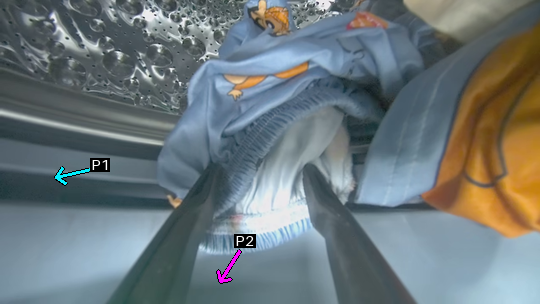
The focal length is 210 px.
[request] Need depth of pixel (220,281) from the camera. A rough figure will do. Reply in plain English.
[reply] Looks like 0.11 meters.
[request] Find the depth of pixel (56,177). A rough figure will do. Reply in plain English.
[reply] About 0.09 meters from the camera.
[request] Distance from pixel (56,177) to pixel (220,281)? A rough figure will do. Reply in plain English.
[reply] My estimate is 0.09 meters.
